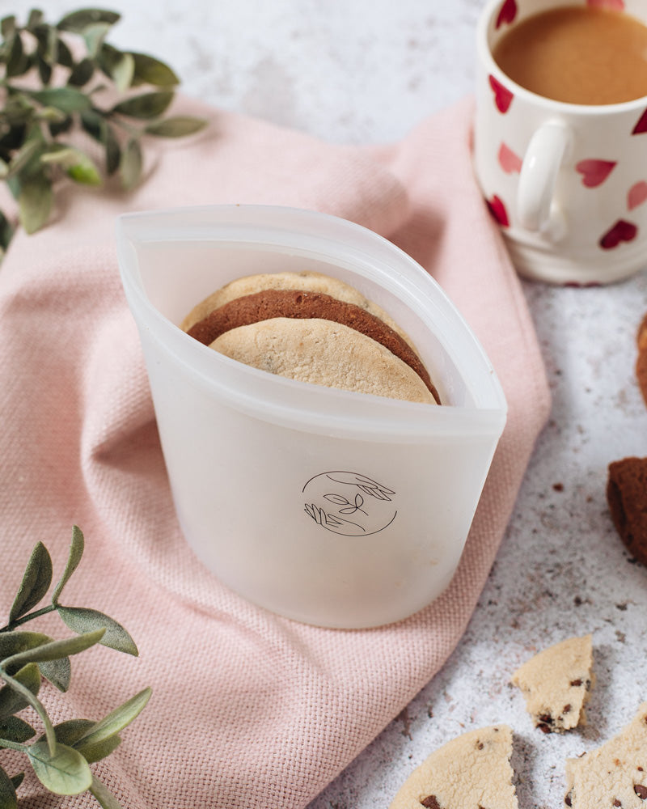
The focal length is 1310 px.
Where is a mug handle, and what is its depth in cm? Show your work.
Pixel: (543, 178)
Endpoints: (534, 230), (551, 120)
Span in the image = √((551 - 534)² + (230 - 120)²) = 111 px
Actual span ≈ 4.4 cm
Depth = focal length × actual span / span in the image = 1310 × 4.4 / 111 = 51.9 cm
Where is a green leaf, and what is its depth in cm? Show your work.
Pixel: (70, 561)
Endpoints: (54, 605), (81, 530)
Span in the image = √((81 - 54)² + (605 - 530)²) = 80 px
Actual span ≈ 2.5 cm
Depth = focal length × actual span / span in the image = 1310 × 2.5 / 80 = 40.9 cm
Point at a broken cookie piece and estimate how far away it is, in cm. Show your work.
Pixel: (557, 684)
Endpoints: (542, 730), (573, 637)
Span in the image = √((573 - 542)² + (730 - 637)²) = 98 px
Actual span ≈ 3.5 cm
Depth = focal length × actual span / span in the image = 1310 × 3.5 / 98 = 46.8 cm
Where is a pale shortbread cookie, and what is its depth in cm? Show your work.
Pixel: (289, 284)
Endpoints: (198, 303), (410, 337)
Span in the image = √((410 - 198)² + (337 - 303)²) = 215 px
Actual span ≈ 7.7 cm
Depth = focal length × actual span / span in the image = 1310 × 7.7 / 215 = 46.9 cm
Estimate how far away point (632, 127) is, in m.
0.511
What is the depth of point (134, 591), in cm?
50.2
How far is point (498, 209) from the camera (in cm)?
57.7
